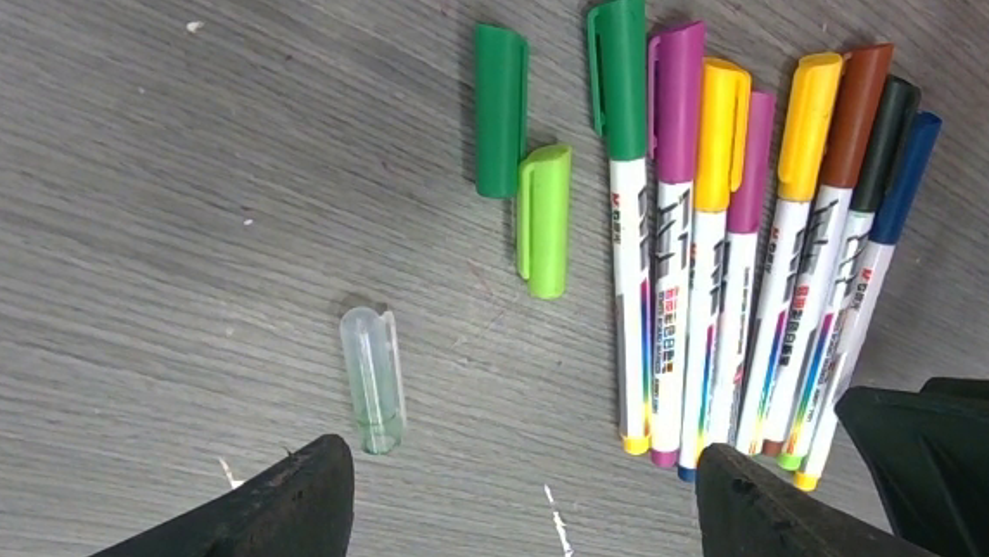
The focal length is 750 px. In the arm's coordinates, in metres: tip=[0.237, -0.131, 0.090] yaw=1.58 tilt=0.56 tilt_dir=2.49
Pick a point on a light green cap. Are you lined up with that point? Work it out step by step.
Light green cap: pixel (543, 218)
Going straight down, the gripper lands at: (428, 318)
Error right in the picture: about 0.030 m
Error up in the picture: about 0.030 m
Picture right, in the arm's axes = (cos(yaw), sin(yaw)) = (cos(1.58), sin(1.58)) = (-0.009, 1.000)
Picture up, in the arm's axes = (-sin(yaw), cos(yaw)) = (-1.000, -0.009)
Move = error right * picture right + error up * picture up = 0.030 * (-0.009, 1.000) + 0.030 * (-1.000, -0.009) = (-0.030, 0.030) m
New position = tip + move = (0.237, -0.131) + (-0.030, 0.030) = (0.207, -0.101) m
Distance to move = sqrt((-0.030)^2 + 0.030^2) = 0.042 m
Lined up (within 0.02 m)? 0.042 >= 0.02, so no
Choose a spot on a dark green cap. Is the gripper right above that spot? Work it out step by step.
Dark green cap: pixel (498, 109)
Going straight down, the gripper lands at: (428, 318)
Error right in the picture: about 0.018 m
Error up in the picture: about 0.058 m
Picture right, in the arm's axes = (cos(yaw), sin(yaw)) = (cos(1.58), sin(1.58)) = (-0.009, 1.000)
Picture up, in the arm's axes = (-sin(yaw), cos(yaw)) = (-1.000, -0.009)
Move = error right * picture right + error up * picture up = 0.018 * (-0.009, 1.000) + 0.058 * (-1.000, -0.009) = (-0.058, 0.017) m
New position = tip + move = (0.237, -0.131) + (-0.058, 0.017) = (0.179, -0.114) m
Distance to move = sqrt((-0.058)^2 + 0.017^2) = 0.060 m
Lined up (within 0.02 m)? 0.060 >= 0.02, so no
